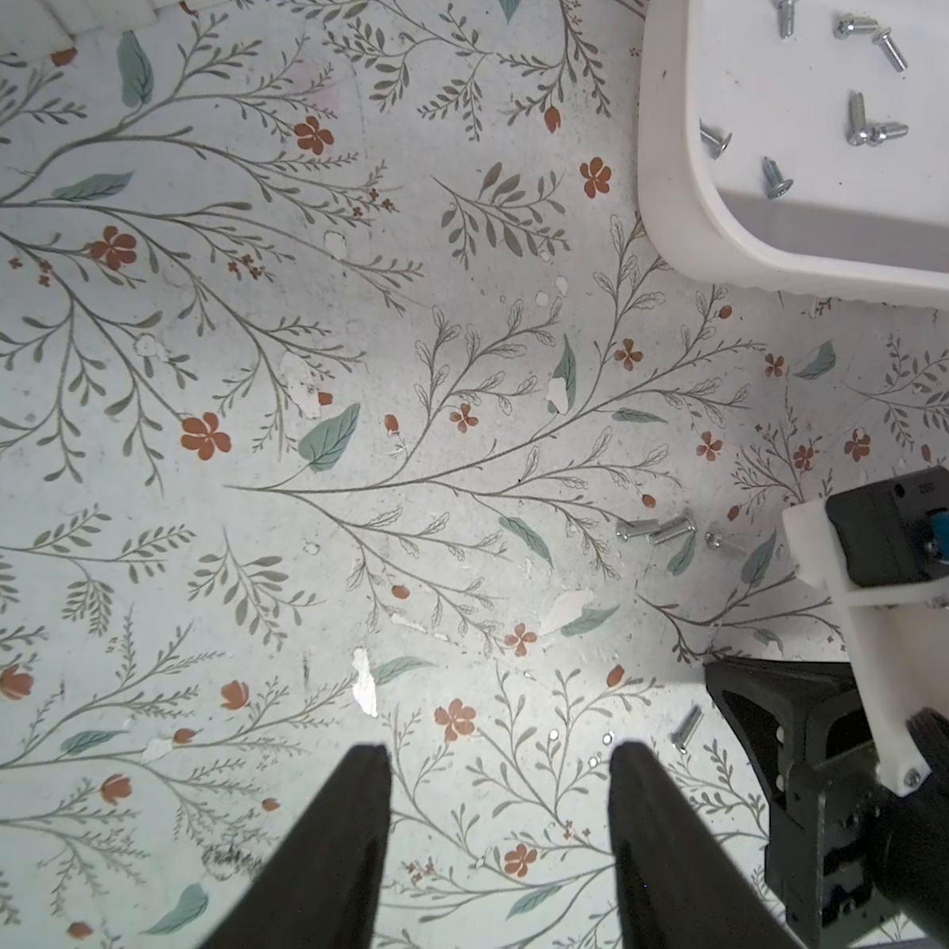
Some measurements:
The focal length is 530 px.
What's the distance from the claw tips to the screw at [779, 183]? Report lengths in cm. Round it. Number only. 28
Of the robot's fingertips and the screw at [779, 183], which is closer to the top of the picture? the screw at [779, 183]
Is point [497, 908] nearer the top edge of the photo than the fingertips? no
